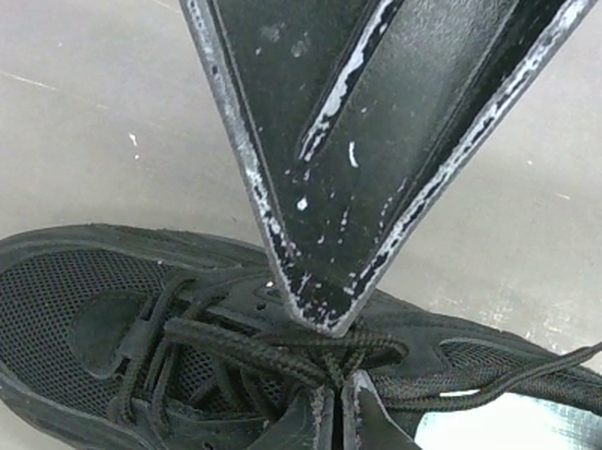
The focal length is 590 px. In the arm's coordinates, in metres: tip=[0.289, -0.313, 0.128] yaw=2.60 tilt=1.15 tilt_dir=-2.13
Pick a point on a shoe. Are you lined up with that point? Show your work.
Shoe: at (149, 347)
Going straight down, the gripper lands at: (336, 424)
Offset right in the picture: about -0.057 m
Offset up in the picture: about 0.016 m
Picture right, in the arm's axes = (cos(yaw), sin(yaw)) = (cos(2.60), sin(2.60)) = (-0.857, 0.516)
Picture up, in the arm's axes = (-sin(yaw), cos(yaw)) = (-0.516, -0.857)
Move = offset right * picture right + offset up * picture up = -0.057 * (-0.857, 0.516) + 0.016 * (-0.516, -0.857) = (0.041, -0.043) m
Goal = tip + move = (0.289, -0.313) + (0.041, -0.043) = (0.330, -0.356) m
Length of the move = sqrt(0.041^2 + (-0.043)^2) = 0.059 m
Lined up (within 0.02 m)? 0.059 >= 0.02, so no
